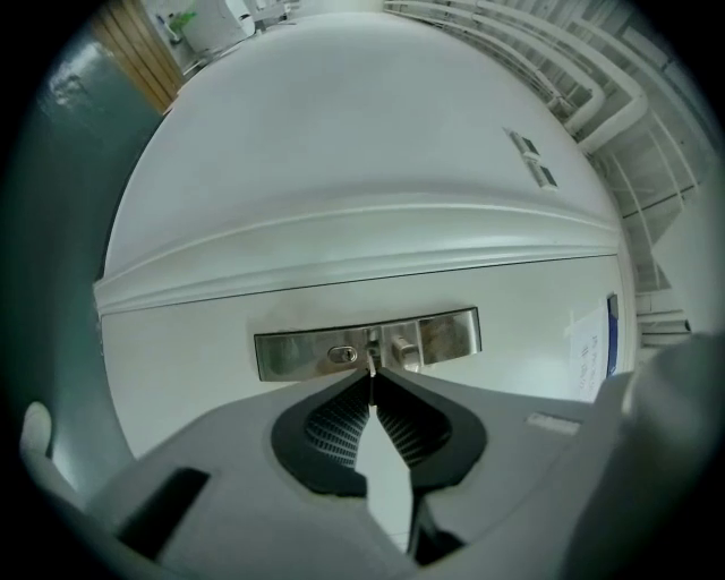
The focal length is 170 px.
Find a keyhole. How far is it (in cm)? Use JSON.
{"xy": [342, 355], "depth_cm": 21.3}
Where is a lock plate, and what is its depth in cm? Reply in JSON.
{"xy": [442, 337], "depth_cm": 21.9}
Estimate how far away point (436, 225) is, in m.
0.22
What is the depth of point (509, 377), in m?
0.22
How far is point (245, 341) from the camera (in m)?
0.21
